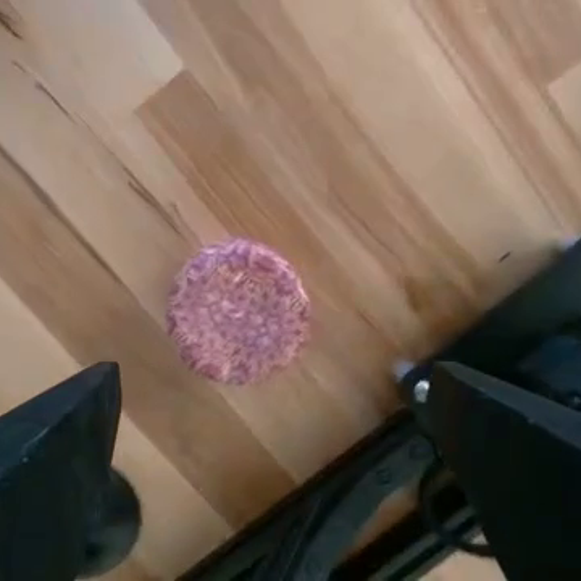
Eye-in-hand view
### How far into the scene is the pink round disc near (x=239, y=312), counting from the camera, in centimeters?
The pink round disc near (x=239, y=312) has a depth from the camera of 22.9cm.

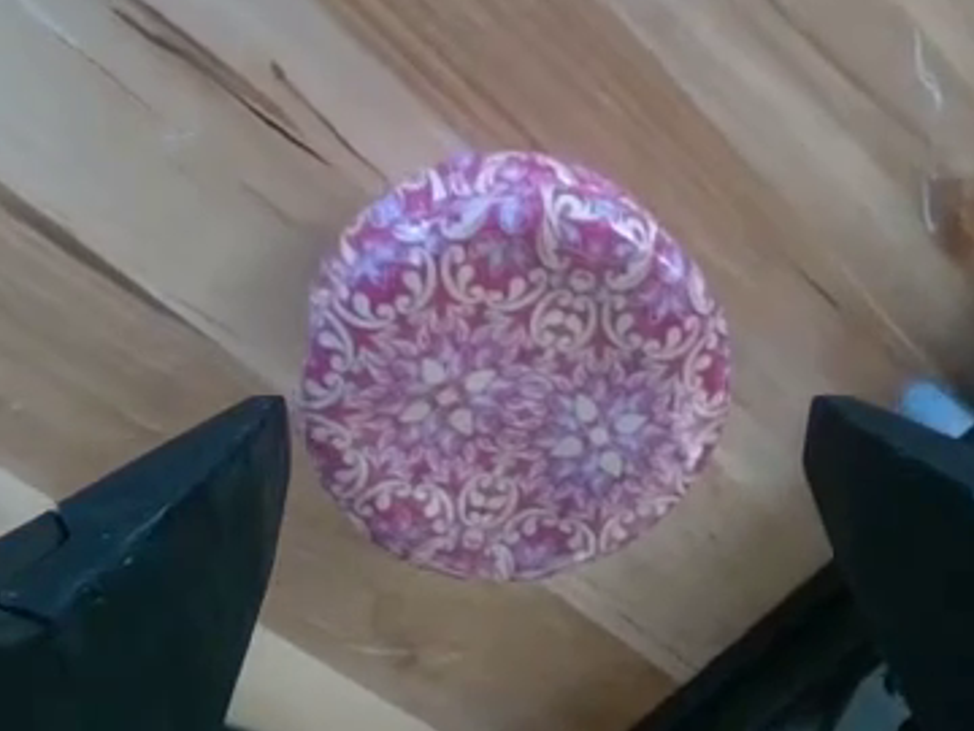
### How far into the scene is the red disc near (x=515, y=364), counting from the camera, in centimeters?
The red disc near (x=515, y=364) has a depth from the camera of 12.6cm.

